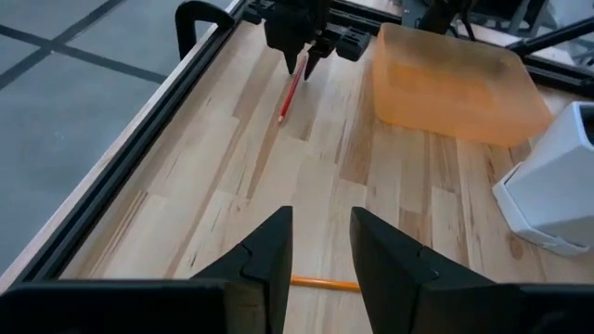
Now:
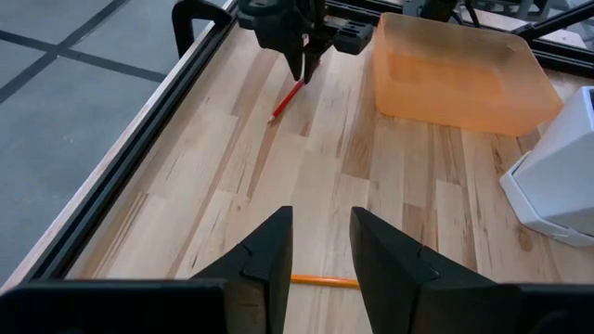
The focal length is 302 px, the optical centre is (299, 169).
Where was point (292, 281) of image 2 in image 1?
[292, 282]
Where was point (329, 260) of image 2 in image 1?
[327, 262]
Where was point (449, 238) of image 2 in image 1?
[444, 245]
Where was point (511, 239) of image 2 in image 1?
[503, 247]
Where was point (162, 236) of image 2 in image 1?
[162, 234]
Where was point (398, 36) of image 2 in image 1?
[397, 46]
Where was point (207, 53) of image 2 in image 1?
[209, 55]
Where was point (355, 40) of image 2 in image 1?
[355, 48]
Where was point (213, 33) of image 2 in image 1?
[215, 36]
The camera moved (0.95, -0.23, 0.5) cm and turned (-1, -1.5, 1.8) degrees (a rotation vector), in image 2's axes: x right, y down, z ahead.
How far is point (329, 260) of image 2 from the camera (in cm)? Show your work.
Same point in image 1: (327, 262)
Lens distortion: small
With the camera's turn undone = (327, 262) rotated by (1, 1.5, -1.8) degrees = (338, 255)
Shift in x = 338 − 329 = 9 px, too small to triangulate
Depth by eye ≈ 32.0 cm
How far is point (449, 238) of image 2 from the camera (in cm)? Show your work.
Same point in image 1: (444, 245)
Lens distortion: small
With the camera's turn undone = (444, 245) rotated by (1, 1.5, -1.8) degrees = (455, 236)
Shift in x = 455 − 449 = 6 px, too small to triangulate
Depth by eye ≈ 35.3 cm
